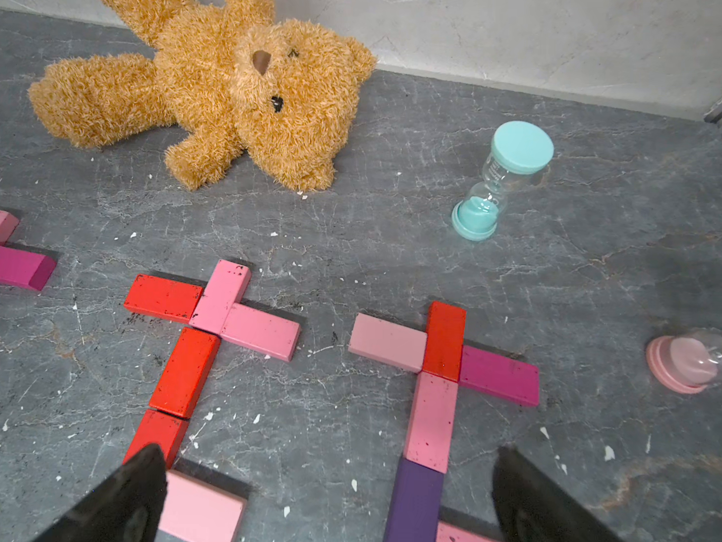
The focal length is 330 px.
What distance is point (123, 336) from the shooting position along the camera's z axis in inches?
10.45

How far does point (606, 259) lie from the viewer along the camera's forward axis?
13.47 inches

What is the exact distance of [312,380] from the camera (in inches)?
10.50

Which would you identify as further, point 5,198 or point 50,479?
point 5,198

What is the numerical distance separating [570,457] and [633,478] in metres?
0.044

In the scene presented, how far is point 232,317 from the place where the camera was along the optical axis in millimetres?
267

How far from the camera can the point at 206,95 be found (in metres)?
0.309

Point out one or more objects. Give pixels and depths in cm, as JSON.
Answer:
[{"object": "purple block", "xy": [415, 514], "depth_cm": 22.3}, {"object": "pink hourglass", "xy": [716, 355], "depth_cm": 26.9}]

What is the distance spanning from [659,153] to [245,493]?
0.536 m

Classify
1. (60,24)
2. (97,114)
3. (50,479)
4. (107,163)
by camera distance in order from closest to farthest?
(50,479), (97,114), (107,163), (60,24)

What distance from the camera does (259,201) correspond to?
33.4 cm

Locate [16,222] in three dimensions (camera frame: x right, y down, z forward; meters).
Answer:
(-0.340, -0.045, 0.297)

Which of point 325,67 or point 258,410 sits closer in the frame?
point 258,410

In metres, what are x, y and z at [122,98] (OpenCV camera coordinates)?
(-0.235, -0.158, 0.306)

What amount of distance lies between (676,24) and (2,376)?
0.736 m

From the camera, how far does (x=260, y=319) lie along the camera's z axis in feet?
0.884

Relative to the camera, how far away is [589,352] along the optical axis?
301 mm

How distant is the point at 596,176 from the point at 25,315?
1.904ft
